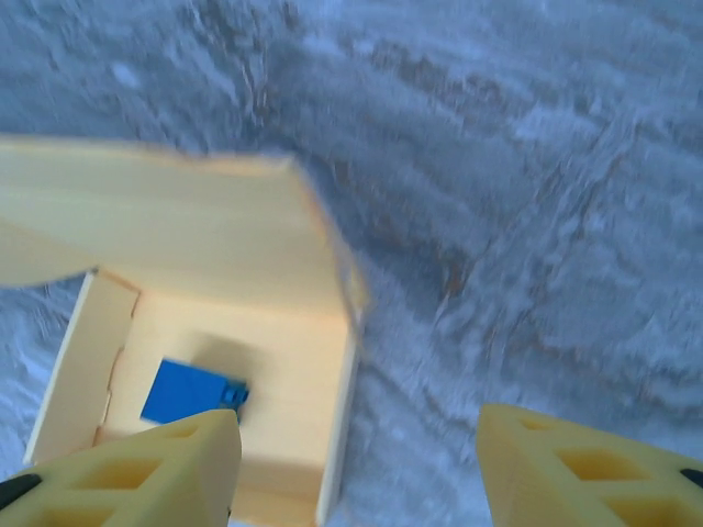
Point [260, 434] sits 0.24 meters from the camera.
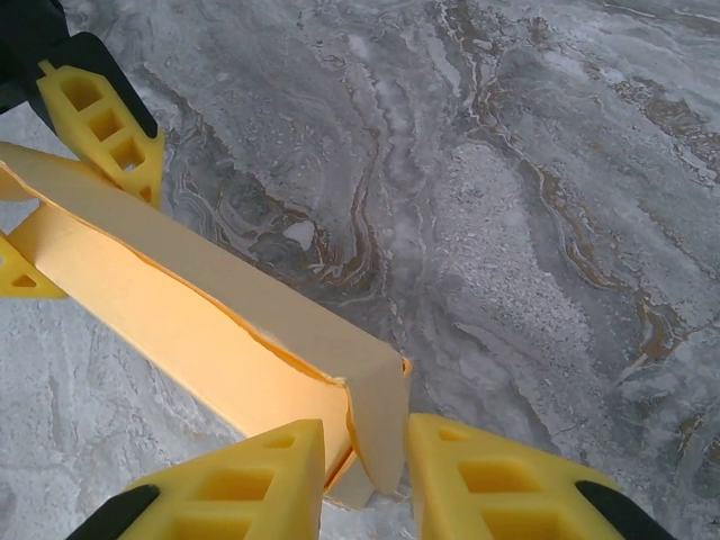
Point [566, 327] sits 0.22 meters from the camera.
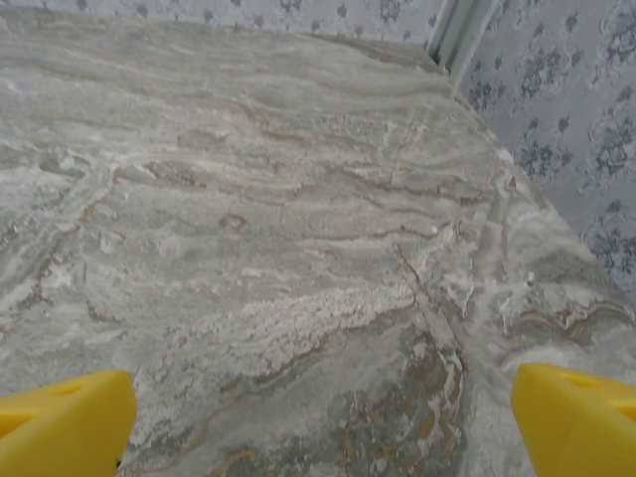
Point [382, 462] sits 0.15 meters from the camera.
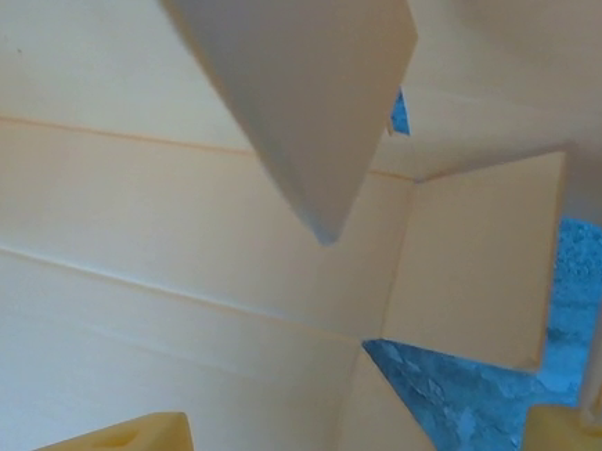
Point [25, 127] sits 0.17 meters from the camera.
